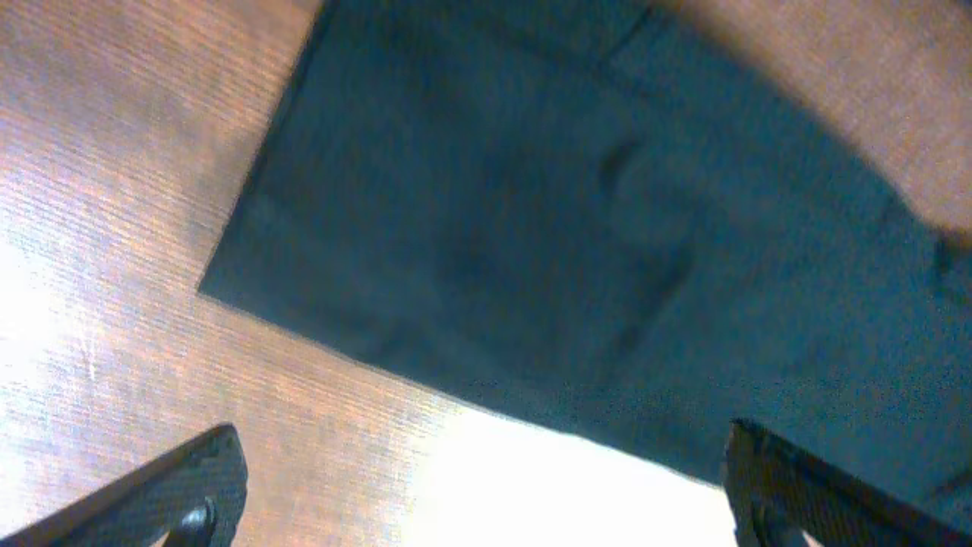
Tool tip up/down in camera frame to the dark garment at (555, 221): up
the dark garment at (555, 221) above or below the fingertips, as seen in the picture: above
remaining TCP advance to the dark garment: 3.1in
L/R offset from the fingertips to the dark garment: right 0.9in
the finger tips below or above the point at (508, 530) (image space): above
